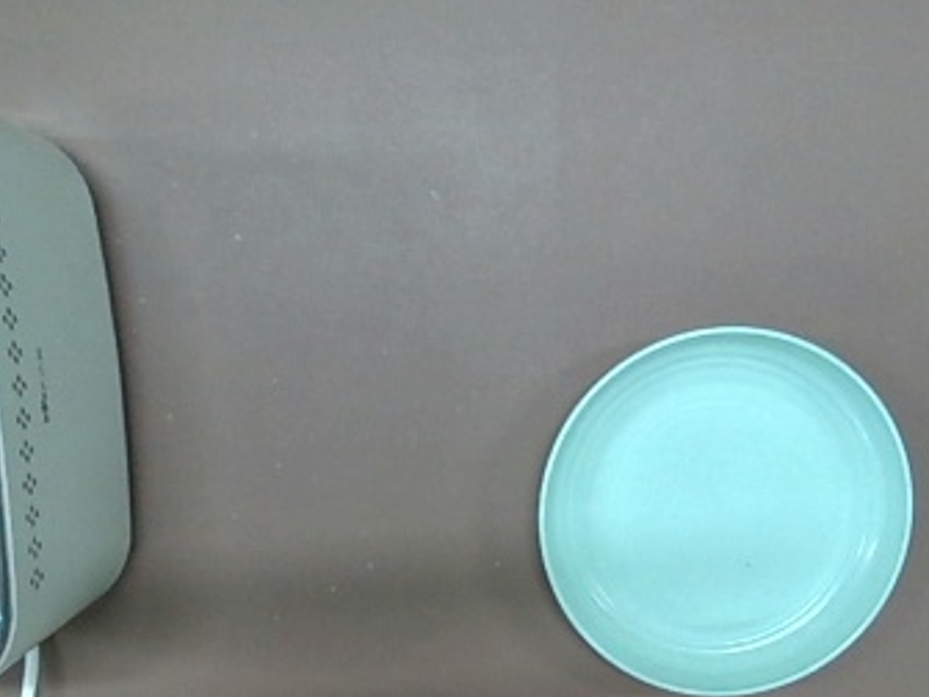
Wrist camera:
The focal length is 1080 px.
<question>Someone sees this photo directly on a screen. Which half, right or left, should they look at to find the green plate seen at (725, 499)?</question>
<answer>right</answer>
<question>If the green plate seen at (725, 499) were pushed to the left in the image, would it end up nearer the photo's centre?</question>
<answer>yes</answer>
